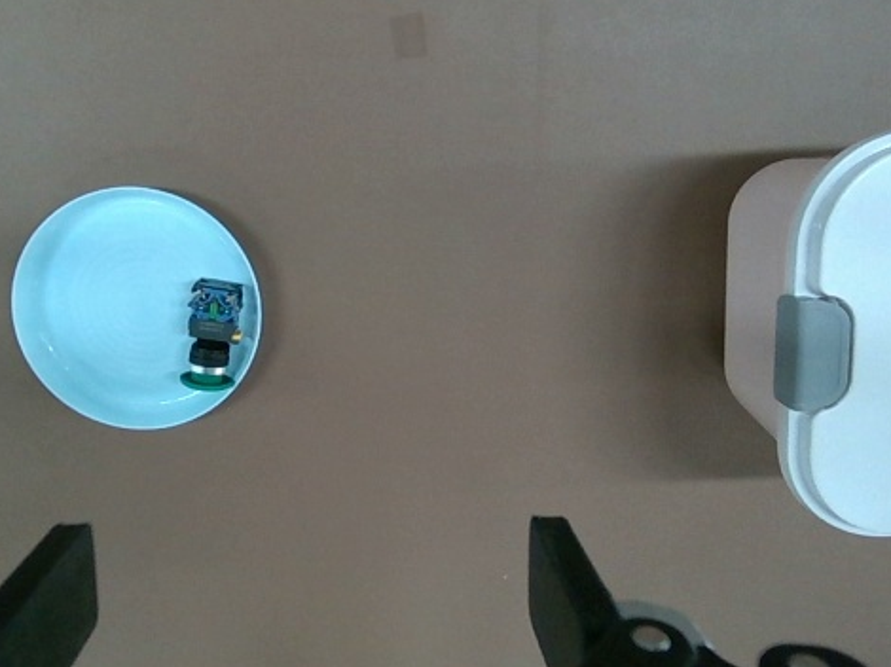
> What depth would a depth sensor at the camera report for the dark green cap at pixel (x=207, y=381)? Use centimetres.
54.0
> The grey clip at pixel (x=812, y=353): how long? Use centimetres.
6.6
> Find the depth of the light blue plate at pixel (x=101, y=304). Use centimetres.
55.6
